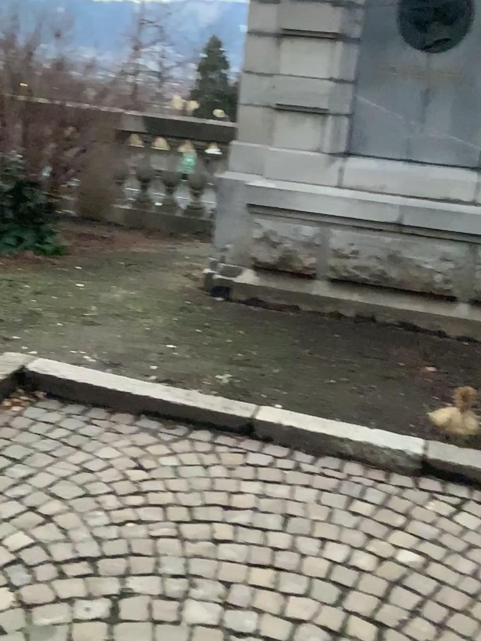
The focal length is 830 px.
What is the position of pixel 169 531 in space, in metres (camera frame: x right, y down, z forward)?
(-0.23, 0.69, 2.74)

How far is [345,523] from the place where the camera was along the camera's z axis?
9.51ft

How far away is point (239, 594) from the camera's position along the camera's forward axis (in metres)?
2.46

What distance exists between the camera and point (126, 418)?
11.6 ft

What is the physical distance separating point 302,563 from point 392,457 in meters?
0.85

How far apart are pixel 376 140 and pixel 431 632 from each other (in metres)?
3.23

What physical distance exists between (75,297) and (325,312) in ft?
4.83

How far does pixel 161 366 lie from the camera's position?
3951 mm

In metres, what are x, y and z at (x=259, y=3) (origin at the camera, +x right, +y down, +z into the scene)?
(0.11, -1.87, 4.83)

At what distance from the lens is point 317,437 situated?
3.43 metres

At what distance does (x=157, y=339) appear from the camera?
4283 mm

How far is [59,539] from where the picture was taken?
2628mm

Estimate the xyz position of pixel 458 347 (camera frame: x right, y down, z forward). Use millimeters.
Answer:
(1211, 150, 4562)

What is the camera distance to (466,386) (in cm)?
384

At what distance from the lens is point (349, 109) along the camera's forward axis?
489cm
